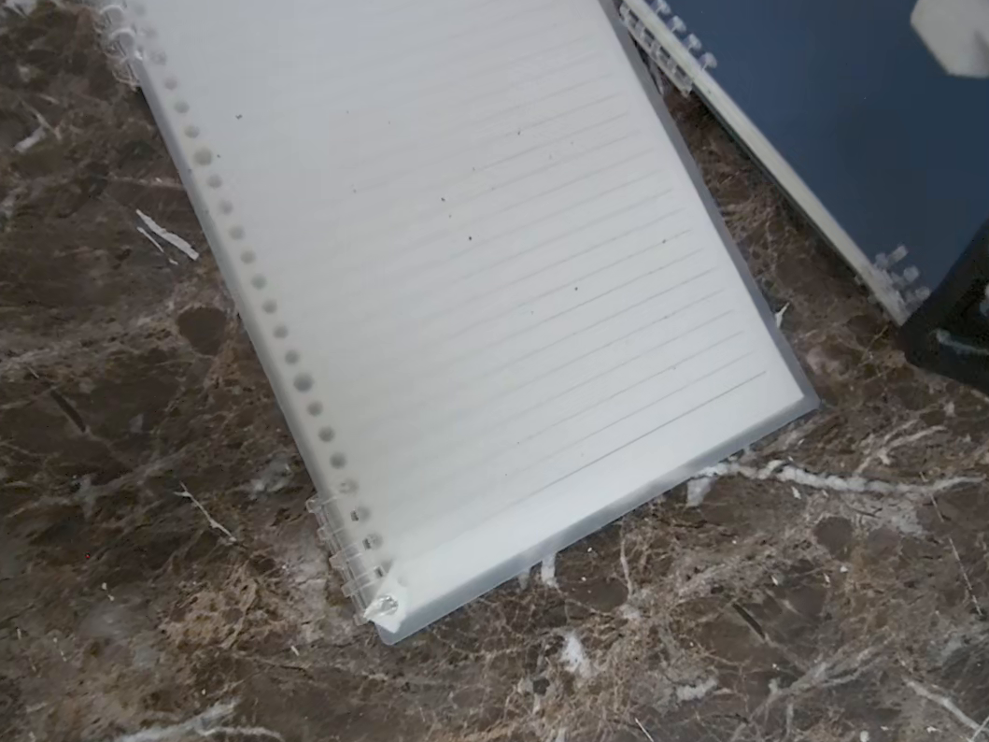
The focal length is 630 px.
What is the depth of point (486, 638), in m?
0.22
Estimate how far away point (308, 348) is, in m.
0.22
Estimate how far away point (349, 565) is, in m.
0.21
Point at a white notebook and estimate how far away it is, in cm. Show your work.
Pixel: (510, 322)
Edge pixels: (232, 292), (645, 77)
Size in pixels = √((645 − 232)² + (292 − 77)²) = 466 px
Real size ≈ 18.8 cm
Depth = focal length × real size / size in pixels = 630 × 18.8 / 466 = 25.4 cm
